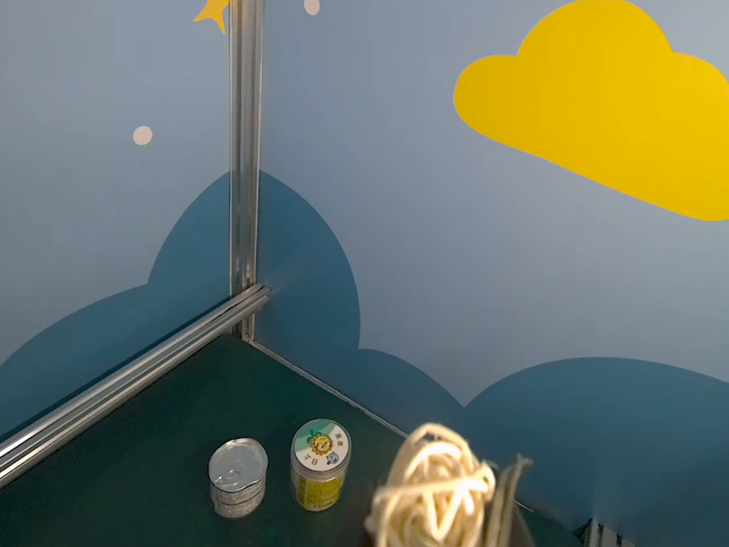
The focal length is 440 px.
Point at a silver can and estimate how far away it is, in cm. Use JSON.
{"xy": [240, 461], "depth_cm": 58.9}
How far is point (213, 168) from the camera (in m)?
0.684
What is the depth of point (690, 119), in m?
0.451
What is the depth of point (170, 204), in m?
0.640
